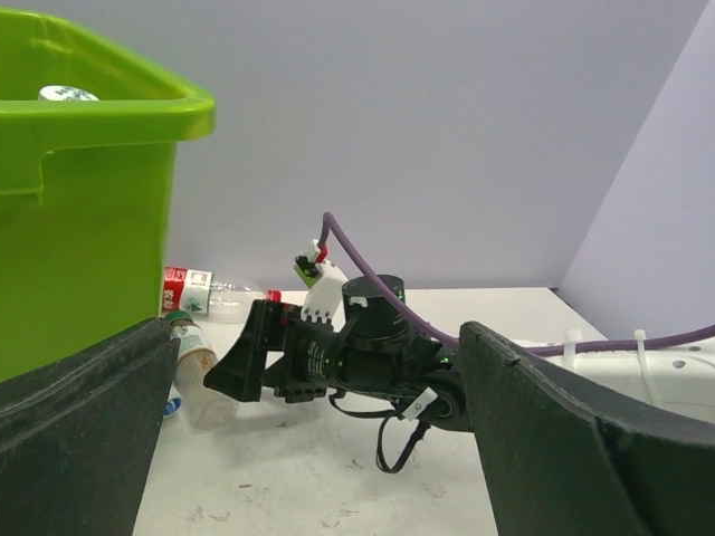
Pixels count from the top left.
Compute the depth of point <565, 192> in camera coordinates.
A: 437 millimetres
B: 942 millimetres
B
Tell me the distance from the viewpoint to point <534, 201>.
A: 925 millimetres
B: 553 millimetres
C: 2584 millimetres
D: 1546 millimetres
A
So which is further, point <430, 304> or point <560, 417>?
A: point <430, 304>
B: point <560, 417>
A
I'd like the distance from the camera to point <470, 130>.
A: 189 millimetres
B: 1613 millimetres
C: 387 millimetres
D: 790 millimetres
D
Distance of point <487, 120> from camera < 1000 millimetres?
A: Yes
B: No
A
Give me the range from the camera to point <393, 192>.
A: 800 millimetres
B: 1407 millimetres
A
